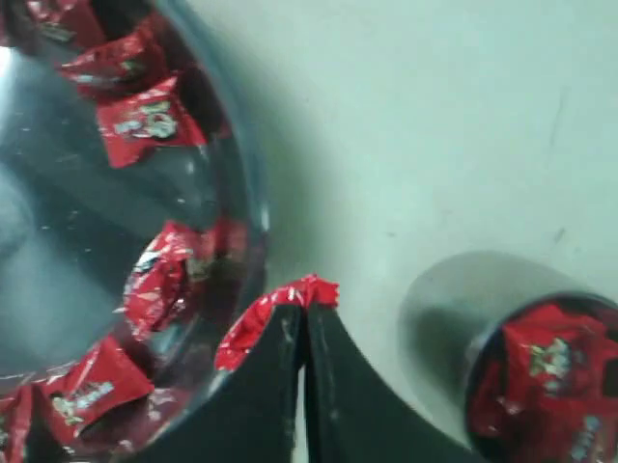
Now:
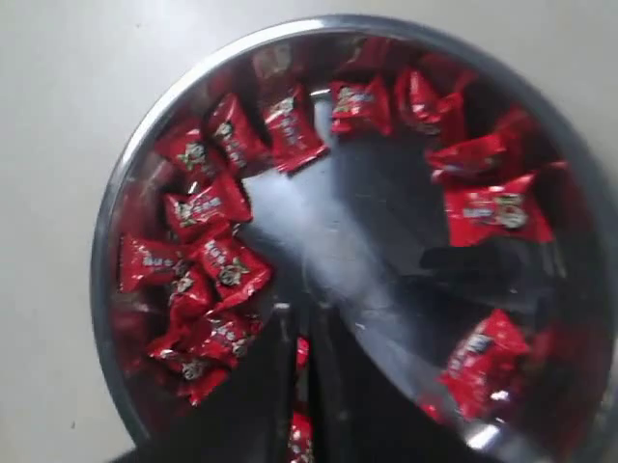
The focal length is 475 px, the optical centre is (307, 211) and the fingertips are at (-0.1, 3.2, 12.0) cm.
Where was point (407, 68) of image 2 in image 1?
out of view
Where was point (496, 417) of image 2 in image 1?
[176, 323]
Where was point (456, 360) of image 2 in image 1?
[128, 285]
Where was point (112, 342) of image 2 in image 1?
out of view
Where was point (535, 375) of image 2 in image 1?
[209, 270]
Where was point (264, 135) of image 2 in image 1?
out of view
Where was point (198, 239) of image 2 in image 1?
out of view
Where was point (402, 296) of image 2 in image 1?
[66, 235]
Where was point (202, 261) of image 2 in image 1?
out of view
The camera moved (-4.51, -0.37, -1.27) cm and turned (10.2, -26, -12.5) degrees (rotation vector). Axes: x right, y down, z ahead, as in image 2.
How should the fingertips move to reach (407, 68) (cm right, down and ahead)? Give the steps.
Same point in image 1: out of view, so can't triangulate
Depth by eye ≈ 21.4 cm
Right of the camera = (x − centre x) × depth / focal length = (407 − 307) × 21.4 / 475 = 4.5 cm
Down from the camera = (y − centre y) × depth / focal length = (68 − 211) × 21.4 / 475 = -6.4 cm
Offset = (right, down, depth) − fingertips = (4.5, -6.4, 21.4) − (-0.1, 3.2, 12.0) = (4.6, -9.6, 9.4) cm
Between the fingers? no
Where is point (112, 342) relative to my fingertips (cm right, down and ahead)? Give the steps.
Same point in image 1: out of view, so can't triangulate
Depth by eye ≈ 23.8 cm
Right of the camera = (x − centre x) × depth / focal length = (112 − 307) × 23.8 / 475 = -9.8 cm
Down from the camera = (y − centre y) × depth / focal length = (342 − 211) × 23.8 / 475 = 6.6 cm
Offset = (right, down, depth) − fingertips = (-9.8, 6.6, 23.8) − (-0.1, 3.2, 12.0) = (-9.7, 3.4, 11.8) cm
Between the fingers? no
